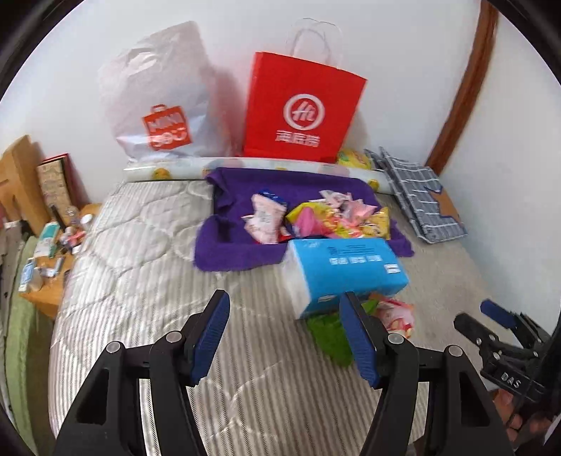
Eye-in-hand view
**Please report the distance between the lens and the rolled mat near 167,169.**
37.8 cm

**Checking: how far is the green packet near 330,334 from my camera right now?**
21.5 cm

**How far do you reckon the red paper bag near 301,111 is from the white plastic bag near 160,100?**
28.6 cm

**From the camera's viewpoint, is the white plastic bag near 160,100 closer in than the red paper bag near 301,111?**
Yes

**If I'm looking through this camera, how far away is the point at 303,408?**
16.7 cm

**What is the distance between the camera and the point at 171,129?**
35.5 cm

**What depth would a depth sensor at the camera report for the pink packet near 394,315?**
21.4 cm

